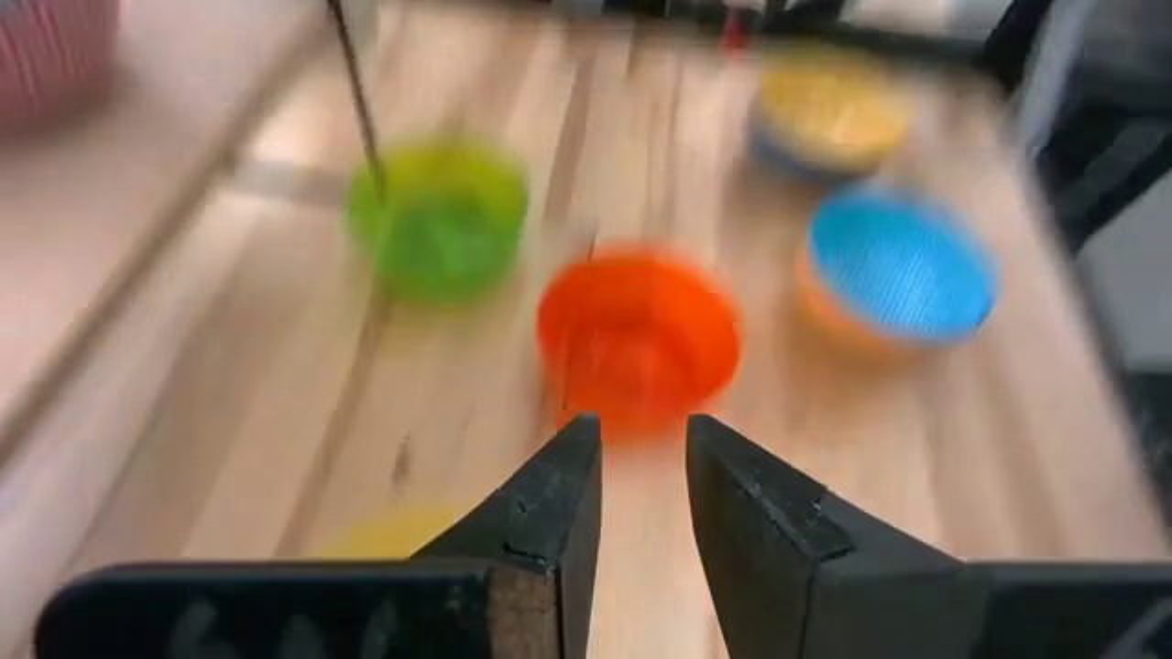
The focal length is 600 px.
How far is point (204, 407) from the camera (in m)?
0.333
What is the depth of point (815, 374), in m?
0.386
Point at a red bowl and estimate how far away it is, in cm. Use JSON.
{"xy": [59, 33], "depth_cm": 21.5}
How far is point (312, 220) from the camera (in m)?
0.415
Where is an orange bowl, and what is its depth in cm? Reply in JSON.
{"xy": [636, 321], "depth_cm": 39.1}
